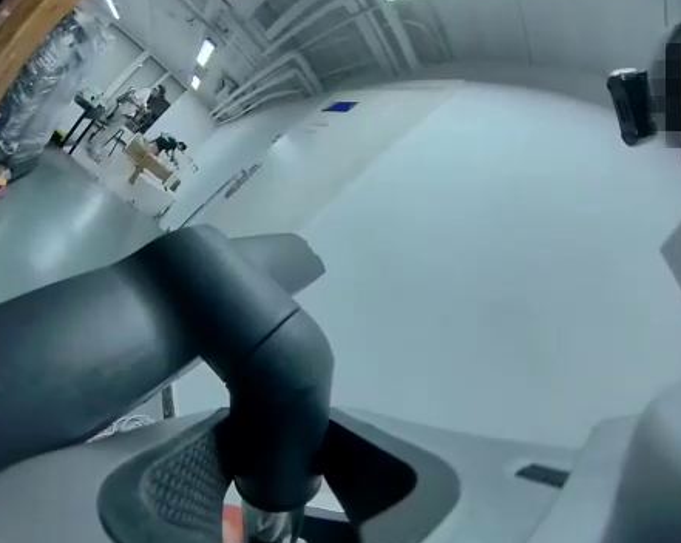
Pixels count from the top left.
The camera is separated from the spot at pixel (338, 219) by 886 mm.
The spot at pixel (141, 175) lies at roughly 2801 mm from the camera.
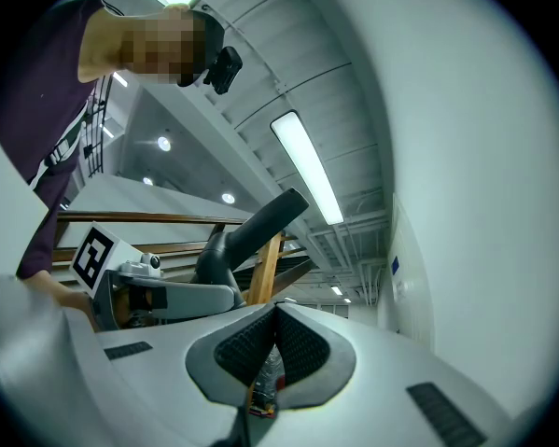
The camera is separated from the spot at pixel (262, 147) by 1392 mm.
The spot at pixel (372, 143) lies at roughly 1124 mm from the camera.
